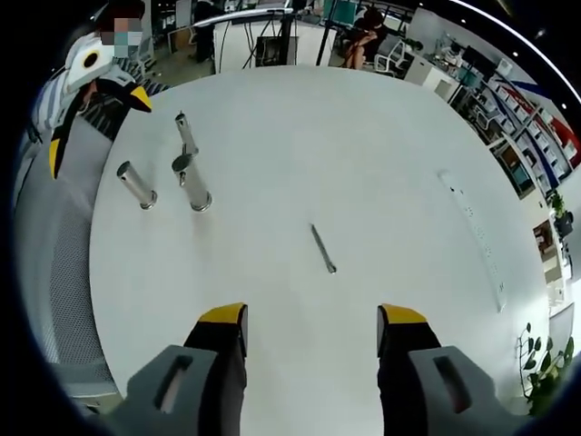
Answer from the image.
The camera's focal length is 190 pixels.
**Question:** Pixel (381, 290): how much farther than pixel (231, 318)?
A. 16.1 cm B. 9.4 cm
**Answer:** B

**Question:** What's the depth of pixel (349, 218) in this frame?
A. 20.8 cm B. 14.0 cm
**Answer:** A

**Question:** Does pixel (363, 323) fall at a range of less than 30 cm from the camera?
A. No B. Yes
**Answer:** B

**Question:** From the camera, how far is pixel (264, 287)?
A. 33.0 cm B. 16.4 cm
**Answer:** B

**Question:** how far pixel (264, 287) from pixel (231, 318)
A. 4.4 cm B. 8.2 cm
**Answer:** B

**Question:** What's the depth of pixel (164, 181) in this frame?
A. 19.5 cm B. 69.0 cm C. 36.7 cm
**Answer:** A

